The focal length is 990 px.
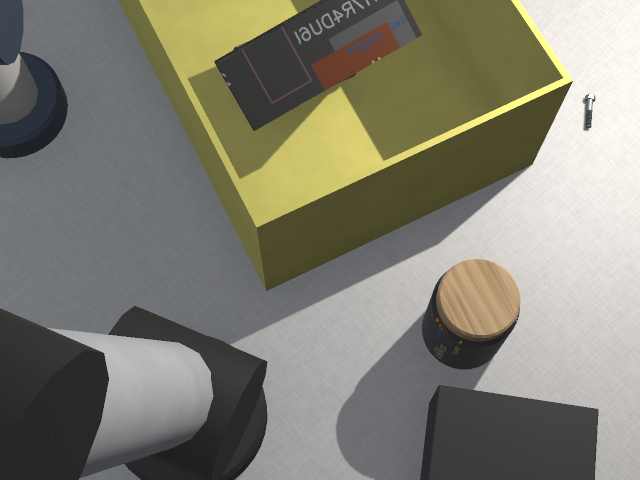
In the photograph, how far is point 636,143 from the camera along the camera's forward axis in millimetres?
1015

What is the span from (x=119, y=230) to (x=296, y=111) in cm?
21.8

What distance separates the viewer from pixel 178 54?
1046 mm

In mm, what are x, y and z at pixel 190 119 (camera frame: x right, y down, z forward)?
(-119, -111, 912)

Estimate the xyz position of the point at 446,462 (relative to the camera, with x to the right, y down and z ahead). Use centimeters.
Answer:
(10.5, 18.4, 82.0)

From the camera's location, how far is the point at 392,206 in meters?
0.913

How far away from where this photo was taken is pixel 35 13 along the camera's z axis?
106.6cm

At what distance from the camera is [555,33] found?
1.061m

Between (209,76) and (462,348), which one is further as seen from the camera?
(209,76)

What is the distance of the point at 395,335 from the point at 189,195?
24.9cm

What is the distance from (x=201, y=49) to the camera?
104.8 centimetres

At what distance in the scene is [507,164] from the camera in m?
0.966

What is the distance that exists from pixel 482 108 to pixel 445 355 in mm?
277

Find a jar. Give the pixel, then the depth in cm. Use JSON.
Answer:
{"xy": [470, 313], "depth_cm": 83.6}

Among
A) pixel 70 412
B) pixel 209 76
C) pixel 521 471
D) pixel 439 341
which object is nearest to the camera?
pixel 70 412

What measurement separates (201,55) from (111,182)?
0.168 m

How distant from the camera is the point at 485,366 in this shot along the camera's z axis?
0.932 m

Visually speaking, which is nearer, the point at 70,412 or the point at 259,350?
the point at 70,412
